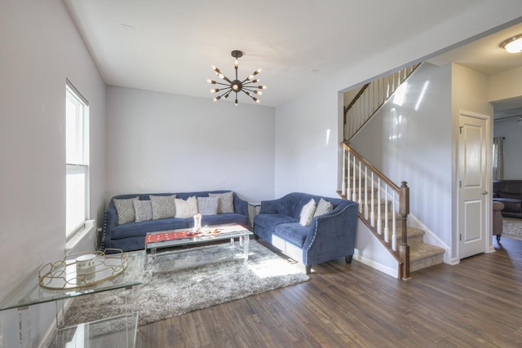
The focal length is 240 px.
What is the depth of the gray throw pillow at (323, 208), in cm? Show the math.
Endpoints: (315, 207), (333, 207)
True span ≈ 25.5 cm
Span in pixels = 333 - 315 = 18 px
Distance = focal length * true span / span in pixels = 240 * 25.5 / 18 = 340.0 cm
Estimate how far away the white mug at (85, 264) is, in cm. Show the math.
Endpoints: (85, 254), (85, 275)
True span ≈ 14.6 cm
Span in pixels = 275 - 254 = 21 px
Distance = focal length * true span / span in pixels = 240 * 14.6 / 21 = 166.9 cm
